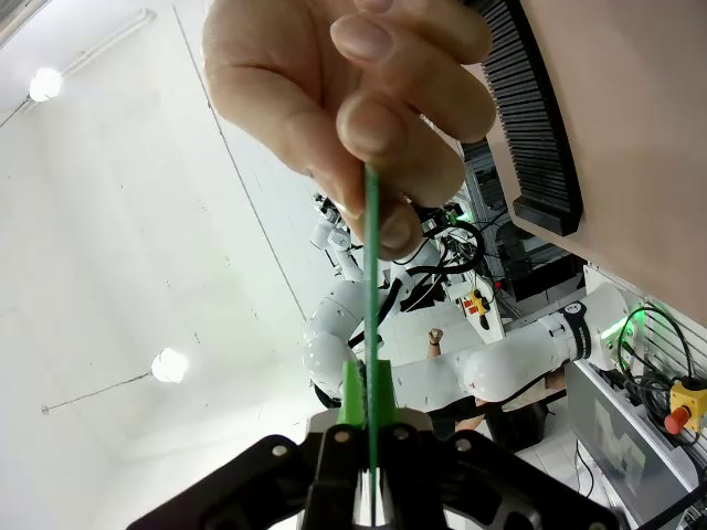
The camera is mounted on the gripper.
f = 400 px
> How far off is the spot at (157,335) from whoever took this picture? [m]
about 5.445 m
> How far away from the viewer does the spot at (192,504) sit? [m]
about 0.081 m
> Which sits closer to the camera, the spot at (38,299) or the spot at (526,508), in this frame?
the spot at (526,508)
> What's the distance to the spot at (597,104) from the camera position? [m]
about 0.399 m
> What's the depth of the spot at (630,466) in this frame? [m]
about 0.730 m
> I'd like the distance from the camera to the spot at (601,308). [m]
about 0.727 m
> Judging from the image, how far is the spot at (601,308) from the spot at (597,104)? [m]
about 0.486 m
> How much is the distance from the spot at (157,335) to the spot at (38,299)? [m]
about 1.939 m
